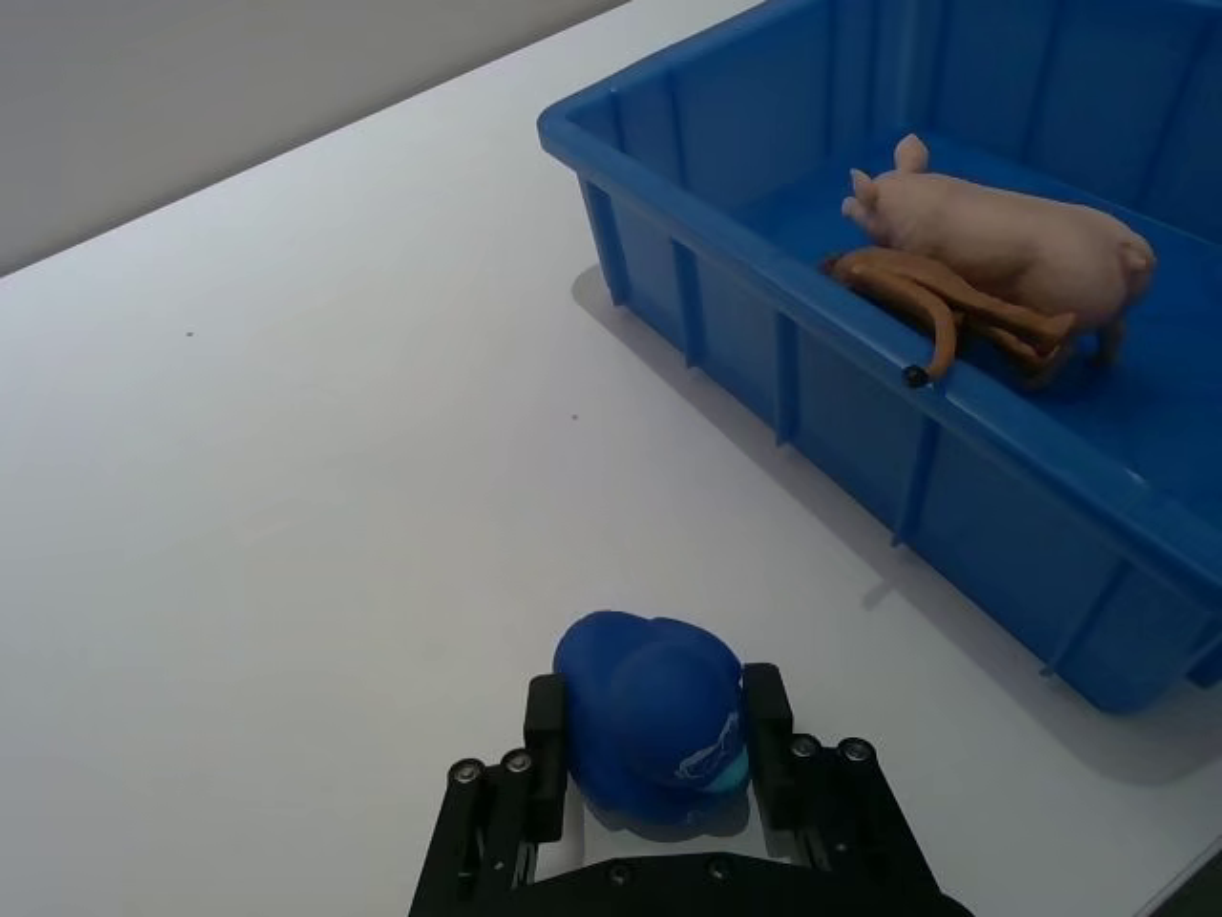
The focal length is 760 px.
### 6 cm of clearance, enough for the small blue toy? Yes or no?
yes

### Camera distance of the small blue toy?
approximately 15.2 cm

